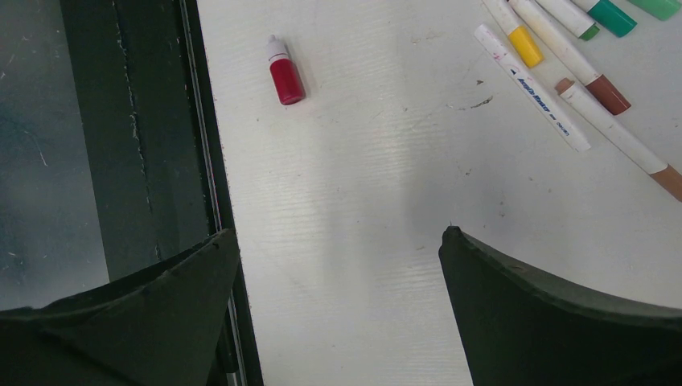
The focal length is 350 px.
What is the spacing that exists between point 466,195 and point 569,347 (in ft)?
0.739

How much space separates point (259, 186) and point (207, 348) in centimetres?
21.5

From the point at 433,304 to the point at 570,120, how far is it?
178 mm

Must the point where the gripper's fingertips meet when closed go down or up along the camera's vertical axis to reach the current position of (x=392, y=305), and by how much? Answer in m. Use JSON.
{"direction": "down", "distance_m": 0.078}

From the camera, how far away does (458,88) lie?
27.6cm

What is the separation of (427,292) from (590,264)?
127mm

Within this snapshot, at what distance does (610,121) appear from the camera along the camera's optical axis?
24.7cm

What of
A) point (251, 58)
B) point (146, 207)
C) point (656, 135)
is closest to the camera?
point (656, 135)

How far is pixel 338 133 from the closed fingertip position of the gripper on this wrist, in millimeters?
167

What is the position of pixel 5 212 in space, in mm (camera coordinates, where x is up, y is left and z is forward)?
(-19, 386, 395)

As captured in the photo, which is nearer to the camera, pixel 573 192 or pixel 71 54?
pixel 573 192

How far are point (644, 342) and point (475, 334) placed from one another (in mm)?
67

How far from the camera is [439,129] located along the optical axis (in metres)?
0.282

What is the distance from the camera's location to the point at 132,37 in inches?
13.31

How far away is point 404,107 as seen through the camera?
28.7 cm

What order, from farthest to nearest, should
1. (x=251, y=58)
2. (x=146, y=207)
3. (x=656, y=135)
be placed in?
(x=146, y=207)
(x=251, y=58)
(x=656, y=135)

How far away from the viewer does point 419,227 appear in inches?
11.51

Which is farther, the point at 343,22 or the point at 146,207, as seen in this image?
the point at 146,207

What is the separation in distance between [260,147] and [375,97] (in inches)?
4.40

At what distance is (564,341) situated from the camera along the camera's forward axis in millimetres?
68

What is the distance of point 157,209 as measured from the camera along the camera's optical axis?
34.9 cm

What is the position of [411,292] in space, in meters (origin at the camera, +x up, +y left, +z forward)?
(-0.083, -0.060, 0.299)

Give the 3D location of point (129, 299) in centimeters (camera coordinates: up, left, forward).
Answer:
(-2.3, 4.7, 7.6)

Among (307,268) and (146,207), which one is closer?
(307,268)

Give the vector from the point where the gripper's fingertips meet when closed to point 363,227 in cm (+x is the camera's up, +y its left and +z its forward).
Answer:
(-0.9, -2.0, 15.4)

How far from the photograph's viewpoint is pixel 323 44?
0.297 meters

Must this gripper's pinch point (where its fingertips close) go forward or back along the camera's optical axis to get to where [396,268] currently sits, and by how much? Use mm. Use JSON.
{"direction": "forward", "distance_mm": 150}
